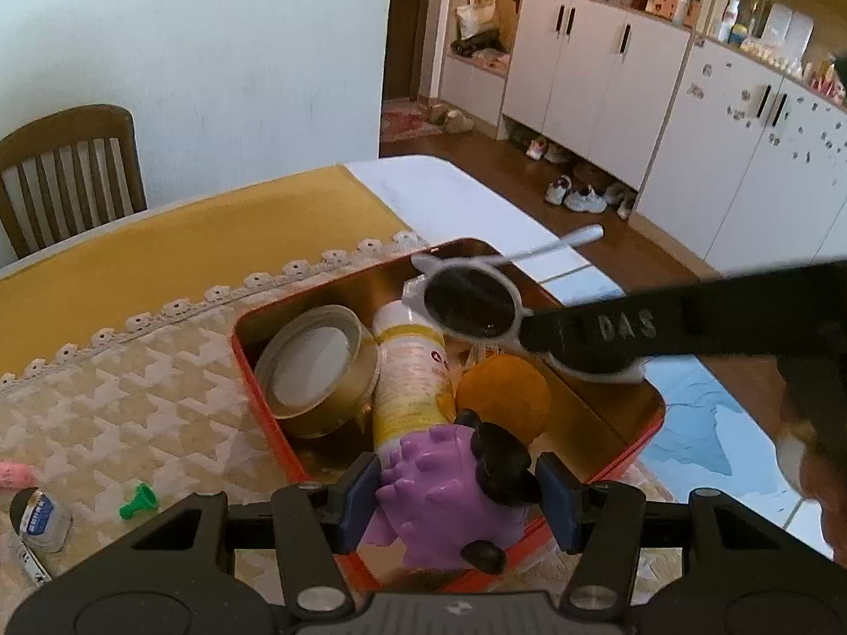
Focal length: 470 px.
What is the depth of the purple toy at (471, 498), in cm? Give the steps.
Actual span ~ 4.4 cm
Endpoints: (383, 485), (524, 507)
Span in the image = sqrt((524 - 383)**2 + (507 - 485)**2) = 143 px
Distance = focal length * actual span / span in the image = 470 * 4.4 / 143 = 14.5 cm
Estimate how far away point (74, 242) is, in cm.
36.1
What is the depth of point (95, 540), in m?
0.19
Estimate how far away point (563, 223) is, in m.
1.96
